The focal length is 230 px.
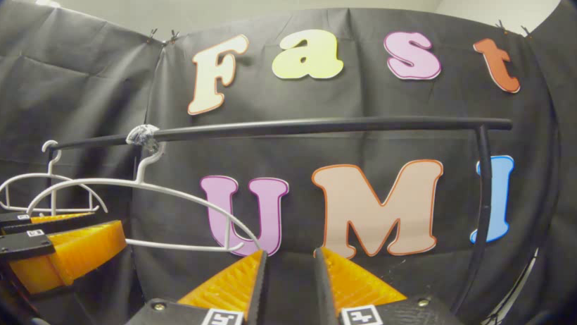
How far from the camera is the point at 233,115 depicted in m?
0.690

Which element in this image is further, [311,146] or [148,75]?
[148,75]

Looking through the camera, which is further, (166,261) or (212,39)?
(212,39)

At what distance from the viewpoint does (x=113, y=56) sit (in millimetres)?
687

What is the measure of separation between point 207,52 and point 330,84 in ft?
1.935

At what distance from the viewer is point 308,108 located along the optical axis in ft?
2.009

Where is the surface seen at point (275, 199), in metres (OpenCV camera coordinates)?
(-0.035, 0.114, 0.595)

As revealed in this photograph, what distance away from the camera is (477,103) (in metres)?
0.483

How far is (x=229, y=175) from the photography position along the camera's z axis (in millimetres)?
653

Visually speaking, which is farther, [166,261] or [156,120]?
[156,120]

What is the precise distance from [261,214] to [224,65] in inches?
24.77

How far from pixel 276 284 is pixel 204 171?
0.444 meters

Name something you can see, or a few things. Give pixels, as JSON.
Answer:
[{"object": "rail", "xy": [330, 125]}]

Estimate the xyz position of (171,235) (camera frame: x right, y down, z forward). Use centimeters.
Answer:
(-38.1, 27.3, 62.9)

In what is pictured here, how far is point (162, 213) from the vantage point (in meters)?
0.653

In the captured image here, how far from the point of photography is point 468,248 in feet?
1.412

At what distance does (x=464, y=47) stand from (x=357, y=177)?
2.289 ft

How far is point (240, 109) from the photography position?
2.260 feet
